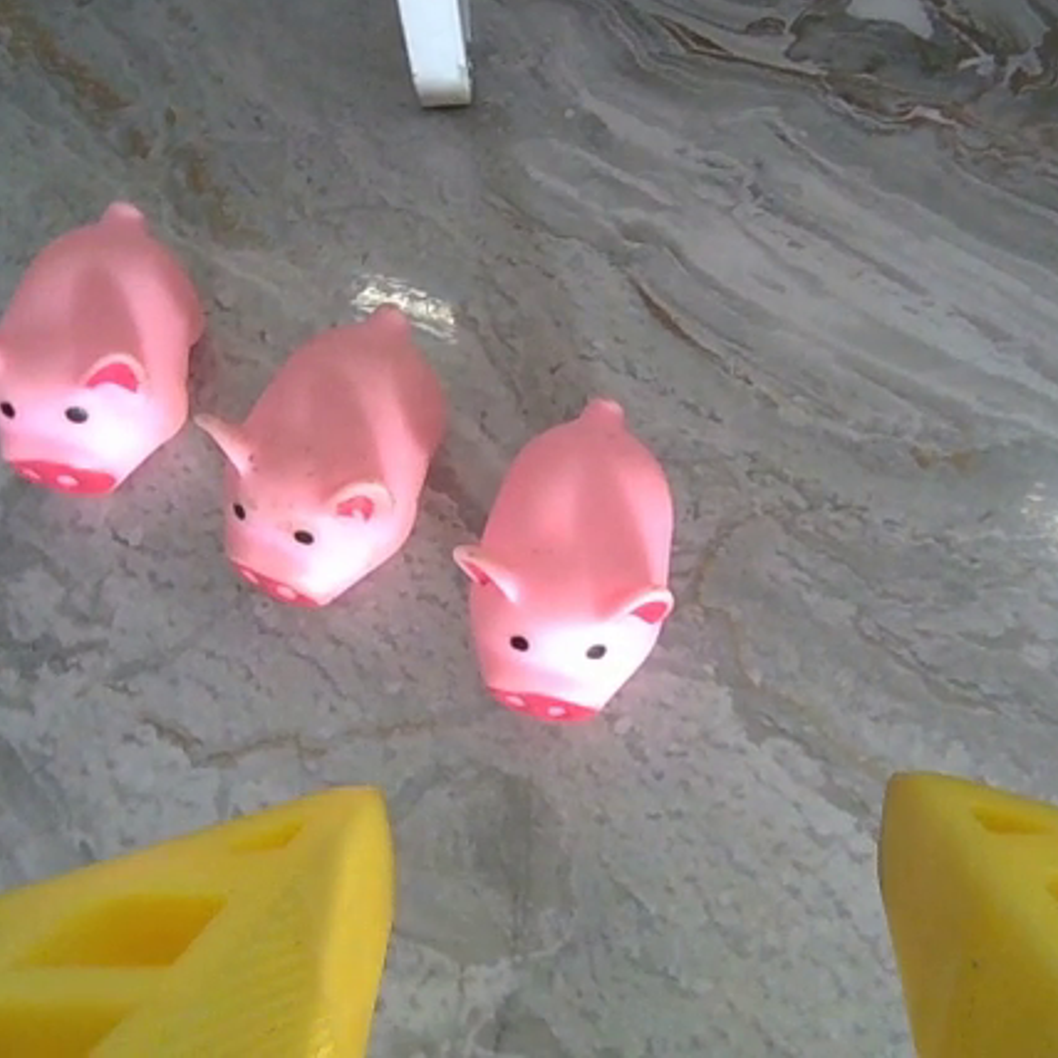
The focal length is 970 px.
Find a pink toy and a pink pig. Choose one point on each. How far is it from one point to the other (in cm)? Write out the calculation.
Pink toy: pixel (571, 600), depth ≈ 14.3 cm
Pink pig: pixel (87, 353), depth ≈ 15.7 cm
Gap in the image plane ≈ 8.9 cm
Depth gap = 15.7 - 14.3 = 1.4 cm
Distance = √(gap in the image plane² + depth gap²) = √(8.9² + 1.4²) = 9.0 cm
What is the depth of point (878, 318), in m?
0.199
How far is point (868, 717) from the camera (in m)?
0.162
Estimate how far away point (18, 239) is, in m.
0.197
